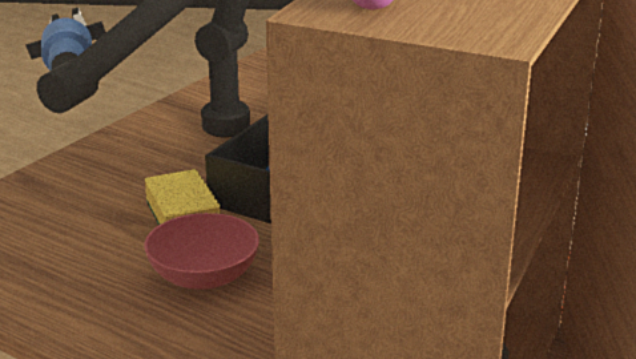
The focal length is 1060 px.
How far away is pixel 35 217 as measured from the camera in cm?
140.0

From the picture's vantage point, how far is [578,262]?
43.08 inches

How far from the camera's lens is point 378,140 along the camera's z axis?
2.692 ft

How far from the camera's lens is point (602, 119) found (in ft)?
3.293

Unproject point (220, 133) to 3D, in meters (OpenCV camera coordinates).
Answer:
(-0.147, -0.069, 1.606)

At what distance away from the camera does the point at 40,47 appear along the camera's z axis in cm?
157.6

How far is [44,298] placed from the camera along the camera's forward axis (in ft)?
4.047

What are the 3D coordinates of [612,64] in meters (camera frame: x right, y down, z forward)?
(0.269, -0.105, 0.968)

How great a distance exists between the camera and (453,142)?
2.607ft

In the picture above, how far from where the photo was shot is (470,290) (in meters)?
0.846

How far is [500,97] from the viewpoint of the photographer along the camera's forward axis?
30.02 inches

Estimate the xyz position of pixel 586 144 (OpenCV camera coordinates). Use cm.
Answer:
(26.9, -3.5, 106.4)
